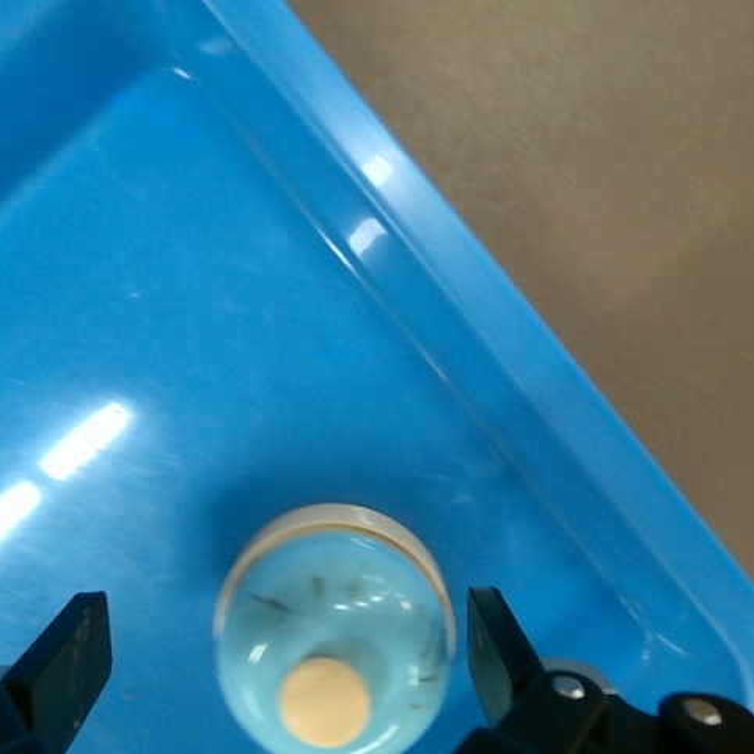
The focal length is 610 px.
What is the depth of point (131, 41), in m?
0.157
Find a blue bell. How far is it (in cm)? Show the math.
Pixel: (332, 616)
Edge pixels: (214, 628), (454, 628)
Span in the image = 454 - 214 = 240 px
Physical span ≈ 5.9 cm
Depth = focal length * physical span / span in the image = 610 * 5.9 / 240 = 15.0 cm
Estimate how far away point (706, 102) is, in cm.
16.0
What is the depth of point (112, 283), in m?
0.172
